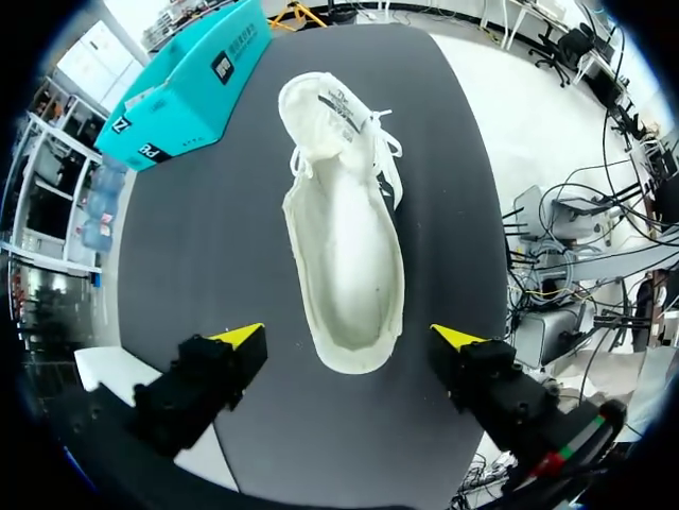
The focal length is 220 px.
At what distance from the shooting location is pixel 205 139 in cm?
28.6

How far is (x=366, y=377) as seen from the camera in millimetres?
218

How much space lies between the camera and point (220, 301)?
251 millimetres

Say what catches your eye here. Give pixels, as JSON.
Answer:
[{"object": "shoe", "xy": [344, 245]}]

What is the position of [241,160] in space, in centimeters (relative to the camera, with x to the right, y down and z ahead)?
(-15.6, -12.7, 28.5)

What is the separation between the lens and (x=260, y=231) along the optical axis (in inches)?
10.25

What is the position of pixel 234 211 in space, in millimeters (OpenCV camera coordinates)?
(-150, -47, 270)

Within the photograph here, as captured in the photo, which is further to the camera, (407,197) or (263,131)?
(263,131)

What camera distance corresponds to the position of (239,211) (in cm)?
26.9

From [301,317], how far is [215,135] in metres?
0.313

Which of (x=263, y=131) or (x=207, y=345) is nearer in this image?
(x=207, y=345)

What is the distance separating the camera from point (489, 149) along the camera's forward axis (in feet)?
3.427

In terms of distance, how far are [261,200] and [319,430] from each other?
307 mm

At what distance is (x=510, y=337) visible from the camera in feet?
2.396

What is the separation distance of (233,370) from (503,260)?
28.3cm

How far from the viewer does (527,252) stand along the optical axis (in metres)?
0.777

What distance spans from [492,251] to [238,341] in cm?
26.7
